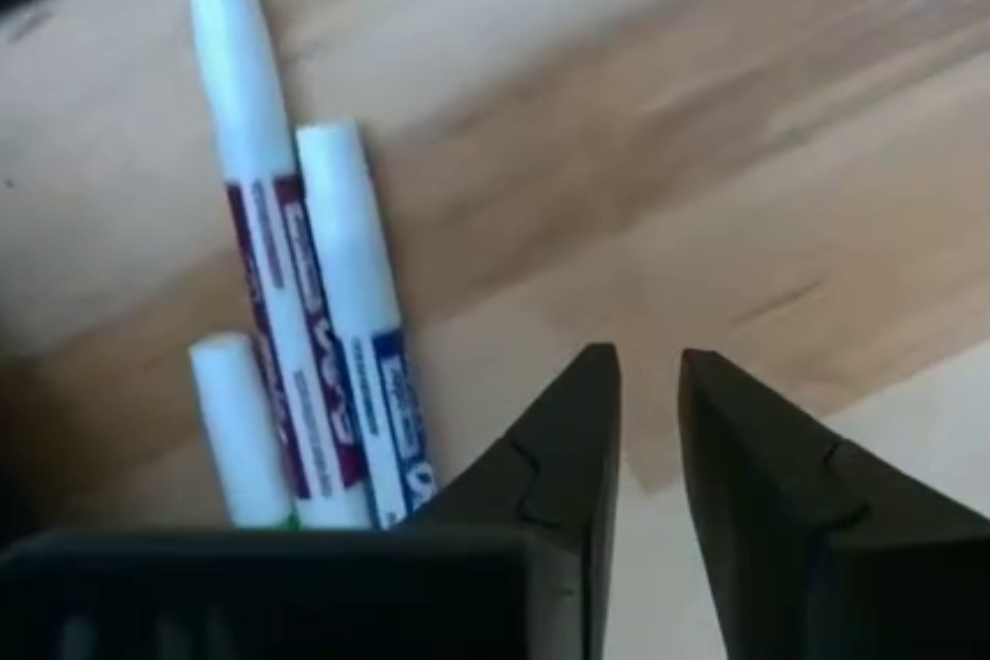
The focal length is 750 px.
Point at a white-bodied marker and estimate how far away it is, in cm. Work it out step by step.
Position in the image: (222, 356)
Edge pixels: (208, 442), (273, 426)
Size in pixels = sqrt((273 - 208)**2 + (442 - 426)**2) = 67 px
Actual size ~ 1.1 cm
Distance = focal length * actual size / size in pixels = 750 * 1.1 / 67 = 12.3 cm
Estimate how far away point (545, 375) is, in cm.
12.1
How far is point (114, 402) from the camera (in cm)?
11.9
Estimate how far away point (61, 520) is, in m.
0.122
